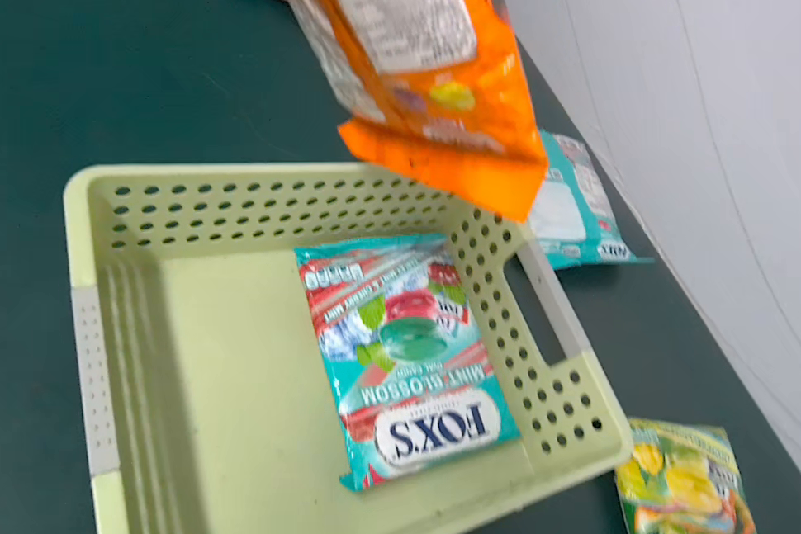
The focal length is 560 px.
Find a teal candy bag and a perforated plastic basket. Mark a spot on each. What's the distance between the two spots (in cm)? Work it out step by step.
Teal candy bag: pixel (419, 403), depth ≈ 38.0 cm
Perforated plastic basket: pixel (233, 526), depth ≈ 31.1 cm
Offset in the image plane ≈ 12.4 cm
Depth offset = 38.0 - 31.1 = 6.9 cm
Straight-line distance = √(offset in the image plane² + depth offset²) = √(12.4² + 6.9²) = 14.2 cm
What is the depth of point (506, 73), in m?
0.23
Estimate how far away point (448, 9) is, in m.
0.21
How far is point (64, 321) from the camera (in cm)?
33.4
